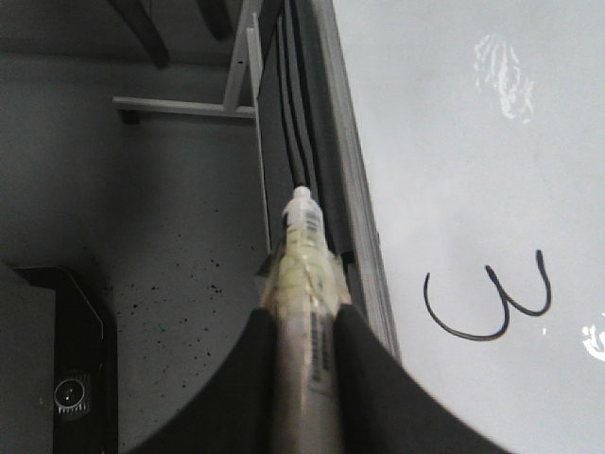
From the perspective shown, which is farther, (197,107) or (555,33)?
(197,107)

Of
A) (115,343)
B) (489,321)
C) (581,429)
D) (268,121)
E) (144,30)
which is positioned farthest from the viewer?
(115,343)

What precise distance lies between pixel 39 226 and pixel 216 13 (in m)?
1.107

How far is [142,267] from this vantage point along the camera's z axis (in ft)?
3.703

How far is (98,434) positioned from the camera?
2.715ft

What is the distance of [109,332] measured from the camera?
3.329ft

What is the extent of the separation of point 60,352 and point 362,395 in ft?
2.988

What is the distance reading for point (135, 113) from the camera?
1283 mm

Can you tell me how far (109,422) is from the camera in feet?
2.948

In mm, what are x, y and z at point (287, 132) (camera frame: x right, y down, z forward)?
(-25, -113, 617)

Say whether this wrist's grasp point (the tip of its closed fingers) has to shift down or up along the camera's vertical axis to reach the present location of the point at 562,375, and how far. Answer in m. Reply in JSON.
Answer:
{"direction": "down", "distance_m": 0.053}

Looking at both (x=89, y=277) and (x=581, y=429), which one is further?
(x=89, y=277)

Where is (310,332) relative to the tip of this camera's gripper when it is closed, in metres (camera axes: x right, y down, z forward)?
(0.000, -0.006, -0.014)

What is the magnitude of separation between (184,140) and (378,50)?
39.49 inches

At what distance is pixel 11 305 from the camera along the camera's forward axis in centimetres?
70.2

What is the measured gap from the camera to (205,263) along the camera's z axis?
1.167 meters

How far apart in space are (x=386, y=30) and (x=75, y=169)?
3.403 feet

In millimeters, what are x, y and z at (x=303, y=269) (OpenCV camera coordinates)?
(-1, 14, 125)

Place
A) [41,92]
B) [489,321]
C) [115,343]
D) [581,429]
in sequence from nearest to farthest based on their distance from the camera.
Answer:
1. [581,429]
2. [489,321]
3. [115,343]
4. [41,92]

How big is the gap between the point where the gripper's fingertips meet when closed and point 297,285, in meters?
0.015

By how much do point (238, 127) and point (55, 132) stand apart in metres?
0.473

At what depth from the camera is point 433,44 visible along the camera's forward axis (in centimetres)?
34.1

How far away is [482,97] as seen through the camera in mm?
311

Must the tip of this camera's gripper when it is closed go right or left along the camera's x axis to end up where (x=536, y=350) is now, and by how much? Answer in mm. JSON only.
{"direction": "right", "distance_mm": 127}

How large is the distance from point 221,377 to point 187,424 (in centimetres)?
1.4

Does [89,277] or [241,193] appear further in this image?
[241,193]

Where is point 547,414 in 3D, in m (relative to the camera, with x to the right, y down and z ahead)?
(0.129, 0.106, 0.250)
